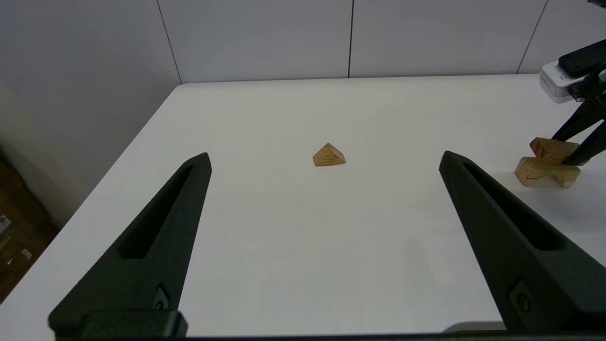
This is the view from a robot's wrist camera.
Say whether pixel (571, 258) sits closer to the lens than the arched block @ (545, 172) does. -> yep
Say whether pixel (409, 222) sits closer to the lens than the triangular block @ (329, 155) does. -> yep
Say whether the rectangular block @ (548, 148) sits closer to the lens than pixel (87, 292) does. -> nope
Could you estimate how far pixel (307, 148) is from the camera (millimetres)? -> 497 millimetres from the camera.
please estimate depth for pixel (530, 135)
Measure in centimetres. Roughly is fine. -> 51 centimetres from the camera.
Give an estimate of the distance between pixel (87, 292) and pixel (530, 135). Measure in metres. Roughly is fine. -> It comes to 0.63 metres.
